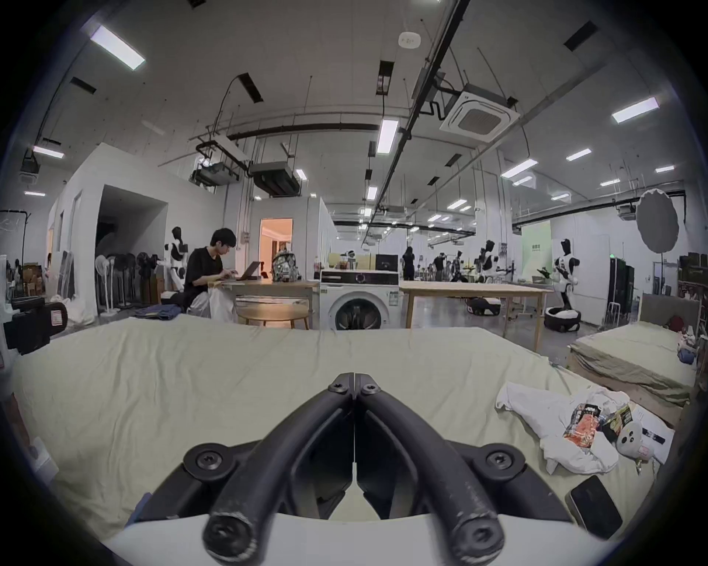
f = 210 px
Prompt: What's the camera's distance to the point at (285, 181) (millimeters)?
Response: 5177 millimeters.

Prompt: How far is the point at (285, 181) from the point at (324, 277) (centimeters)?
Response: 488.5 centimeters.

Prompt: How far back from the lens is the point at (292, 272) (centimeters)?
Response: 173.3 centimeters.

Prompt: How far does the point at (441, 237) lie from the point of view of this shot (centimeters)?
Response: 753.8 centimeters.

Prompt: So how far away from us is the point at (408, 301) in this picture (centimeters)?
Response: 158.6 centimeters.

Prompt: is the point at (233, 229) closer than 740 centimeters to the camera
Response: Yes.

